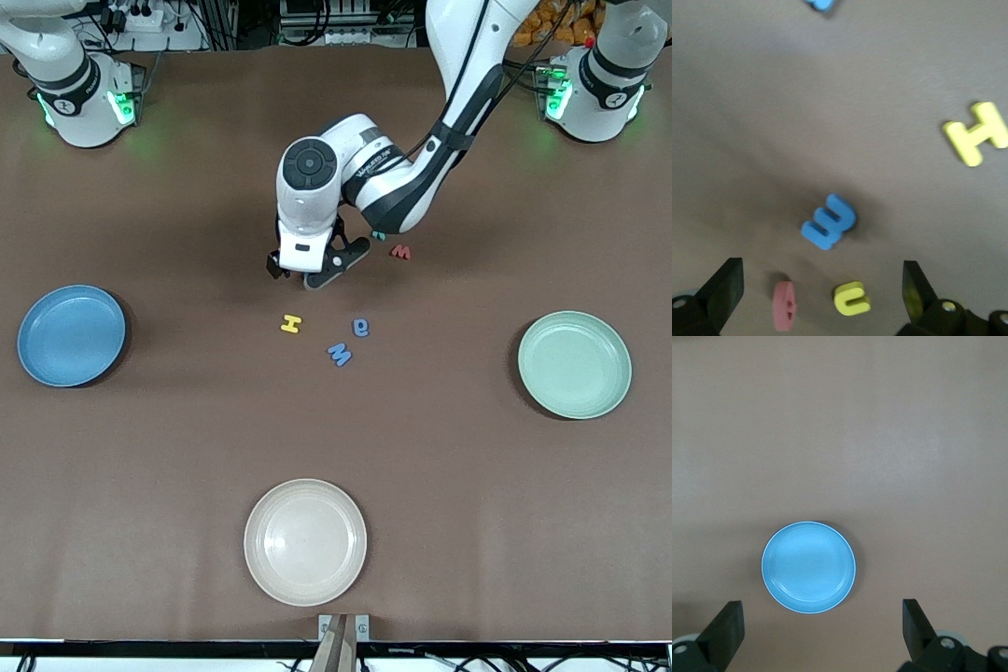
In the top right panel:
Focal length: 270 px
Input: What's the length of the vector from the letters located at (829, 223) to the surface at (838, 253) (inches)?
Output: 1.2 inches
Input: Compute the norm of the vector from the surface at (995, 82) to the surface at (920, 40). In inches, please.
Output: 2.1 inches
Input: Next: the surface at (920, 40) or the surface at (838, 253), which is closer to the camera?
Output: the surface at (920, 40)
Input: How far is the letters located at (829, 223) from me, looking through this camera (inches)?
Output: 7.3 inches
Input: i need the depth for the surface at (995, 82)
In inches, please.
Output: 6.4 inches
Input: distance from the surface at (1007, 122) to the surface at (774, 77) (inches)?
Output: 5.8 inches
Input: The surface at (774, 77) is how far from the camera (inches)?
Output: 6.5 inches
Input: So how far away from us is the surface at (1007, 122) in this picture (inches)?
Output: 6.7 inches
